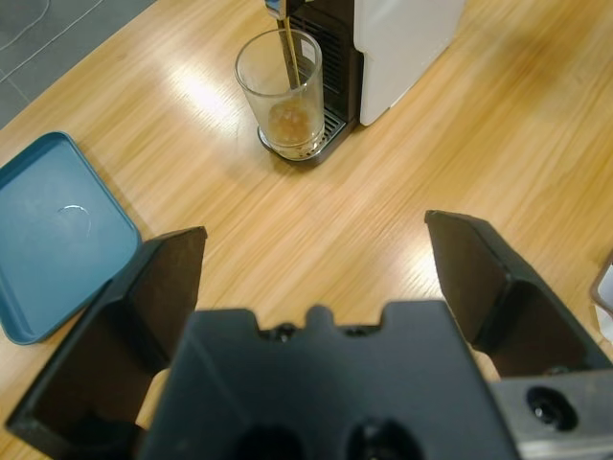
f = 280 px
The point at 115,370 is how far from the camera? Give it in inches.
2.8
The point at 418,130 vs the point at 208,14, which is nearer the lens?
point at 418,130
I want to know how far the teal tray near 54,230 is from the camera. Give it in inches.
12.8
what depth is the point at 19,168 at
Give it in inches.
14.0
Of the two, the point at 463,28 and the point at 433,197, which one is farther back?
point at 463,28
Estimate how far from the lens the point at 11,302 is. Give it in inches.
12.0
